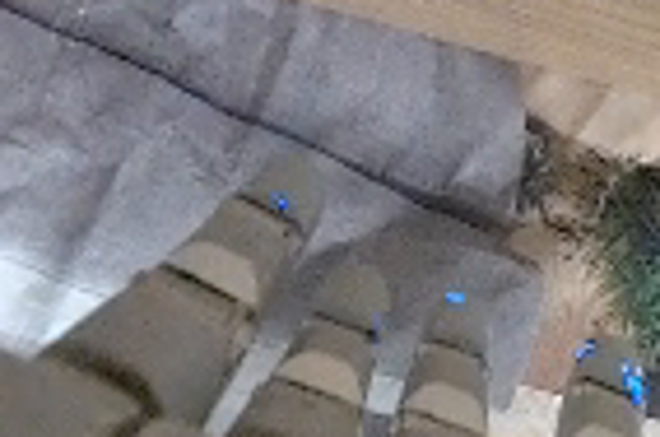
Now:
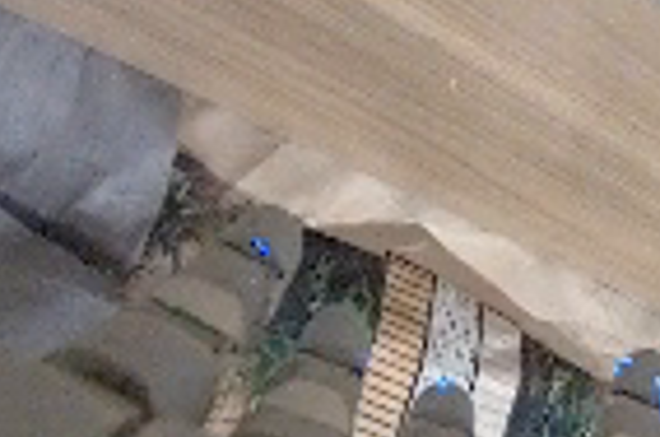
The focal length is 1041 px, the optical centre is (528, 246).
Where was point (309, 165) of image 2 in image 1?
[634, 107]
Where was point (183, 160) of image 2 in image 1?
[533, 123]
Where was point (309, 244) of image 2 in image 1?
[648, 179]
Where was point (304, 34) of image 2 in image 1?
out of view
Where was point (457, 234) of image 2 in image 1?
out of view
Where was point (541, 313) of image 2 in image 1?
out of view
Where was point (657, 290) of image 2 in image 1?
out of view
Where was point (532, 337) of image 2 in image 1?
out of view
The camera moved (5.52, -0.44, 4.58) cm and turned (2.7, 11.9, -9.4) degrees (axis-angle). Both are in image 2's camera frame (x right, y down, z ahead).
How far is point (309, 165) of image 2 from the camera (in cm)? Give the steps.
Match in image 1: (634, 107)
Lens distortion: small, but non-square pixels can throw off triangulation
Estimated depth ≈ 48.2 cm
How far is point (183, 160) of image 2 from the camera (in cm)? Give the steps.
Match in image 1: (533, 123)
Lens distortion: small, but non-square pixels can throw off triangulation
Estimated depth ≈ 45.5 cm
